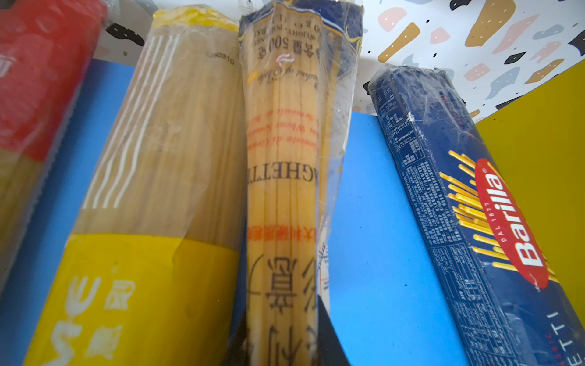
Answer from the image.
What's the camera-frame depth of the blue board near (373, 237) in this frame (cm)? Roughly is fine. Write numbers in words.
sixteen centimetres

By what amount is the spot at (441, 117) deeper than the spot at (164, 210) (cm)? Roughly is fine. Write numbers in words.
seven centimetres

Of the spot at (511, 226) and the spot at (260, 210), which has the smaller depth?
the spot at (260, 210)

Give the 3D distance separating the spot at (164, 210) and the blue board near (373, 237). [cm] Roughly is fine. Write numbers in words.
fourteen centimetres

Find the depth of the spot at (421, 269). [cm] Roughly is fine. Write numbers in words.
sixteen centimetres

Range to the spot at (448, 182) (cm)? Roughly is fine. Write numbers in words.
fourteen centimetres

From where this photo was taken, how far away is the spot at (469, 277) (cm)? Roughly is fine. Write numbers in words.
thirteen centimetres

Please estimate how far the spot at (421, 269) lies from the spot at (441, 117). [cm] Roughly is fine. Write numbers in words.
eleven centimetres

